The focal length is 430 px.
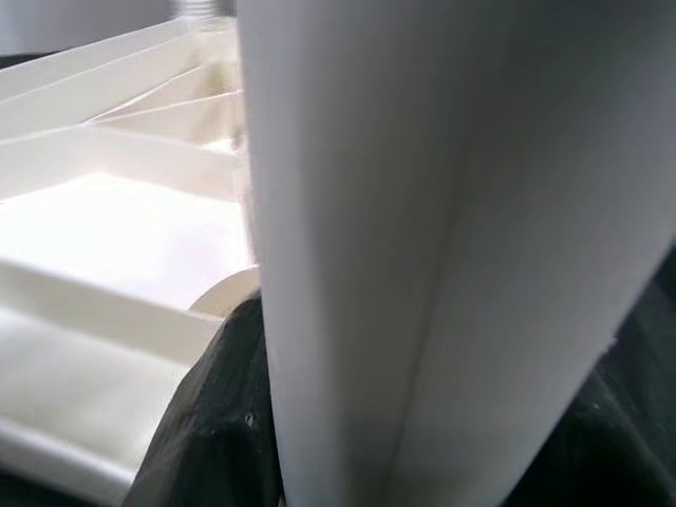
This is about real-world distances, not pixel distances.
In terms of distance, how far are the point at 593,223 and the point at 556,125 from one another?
0.013 m

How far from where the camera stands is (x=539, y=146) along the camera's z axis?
0.048 m

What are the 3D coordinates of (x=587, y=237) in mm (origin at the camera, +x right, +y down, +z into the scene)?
(31, -1, 52)

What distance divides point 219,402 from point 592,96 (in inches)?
2.28

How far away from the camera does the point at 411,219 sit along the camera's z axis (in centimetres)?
5.3

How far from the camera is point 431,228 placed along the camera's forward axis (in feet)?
0.173

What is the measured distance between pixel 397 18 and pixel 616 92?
25 millimetres

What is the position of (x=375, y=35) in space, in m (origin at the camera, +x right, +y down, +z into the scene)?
(0.004, -0.023, 0.046)

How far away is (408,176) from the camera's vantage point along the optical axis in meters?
0.051

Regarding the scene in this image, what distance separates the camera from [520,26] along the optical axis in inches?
1.67

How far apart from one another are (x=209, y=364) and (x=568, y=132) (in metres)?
0.055

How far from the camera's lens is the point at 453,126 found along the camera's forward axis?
0.157 feet

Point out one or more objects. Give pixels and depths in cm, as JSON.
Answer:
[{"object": "white leg", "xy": [424, 231], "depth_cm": 5.3}]

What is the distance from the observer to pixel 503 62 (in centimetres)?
4.5

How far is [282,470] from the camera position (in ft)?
0.202
